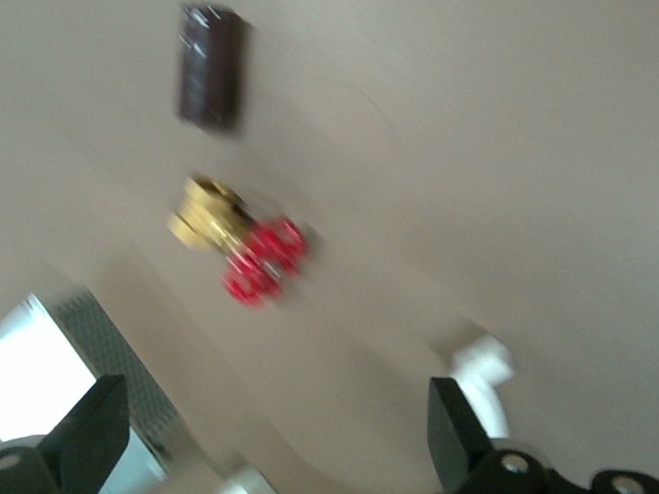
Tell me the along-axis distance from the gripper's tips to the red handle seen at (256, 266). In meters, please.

About 0.099 meters.

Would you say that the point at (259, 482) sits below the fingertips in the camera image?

Yes.

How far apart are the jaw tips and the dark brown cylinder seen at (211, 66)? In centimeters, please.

About 18.1 centimeters.

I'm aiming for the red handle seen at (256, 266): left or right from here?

Left.

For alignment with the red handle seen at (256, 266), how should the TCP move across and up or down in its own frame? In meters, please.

0.017 meters to the left, then 0.025 meters up.

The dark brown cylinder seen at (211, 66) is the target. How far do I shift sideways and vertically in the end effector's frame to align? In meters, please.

0.042 meters to the left, then 0.129 meters up.

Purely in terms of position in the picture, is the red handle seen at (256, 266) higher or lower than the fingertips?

Higher.

